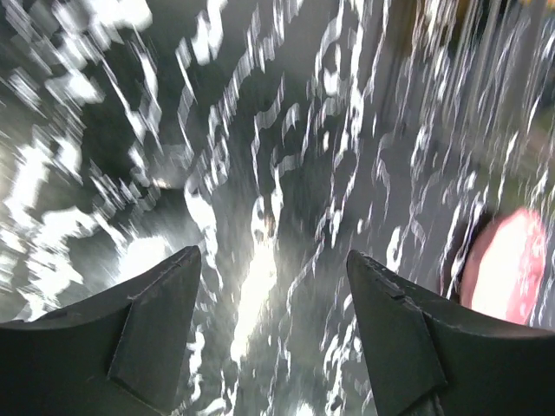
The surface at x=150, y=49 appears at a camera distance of 21 cm.
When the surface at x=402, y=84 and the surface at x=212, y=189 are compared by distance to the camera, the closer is the surface at x=212, y=189.
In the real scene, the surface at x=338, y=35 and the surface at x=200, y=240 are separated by 20 cm, point to point.
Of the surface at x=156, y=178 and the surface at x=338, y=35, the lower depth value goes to the surface at x=156, y=178.
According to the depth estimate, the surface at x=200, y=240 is 24 cm from the camera.
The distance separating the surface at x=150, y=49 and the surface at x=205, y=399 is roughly 26 cm.
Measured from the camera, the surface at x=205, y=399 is 26 cm away.
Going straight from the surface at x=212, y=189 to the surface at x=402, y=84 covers 22 cm.
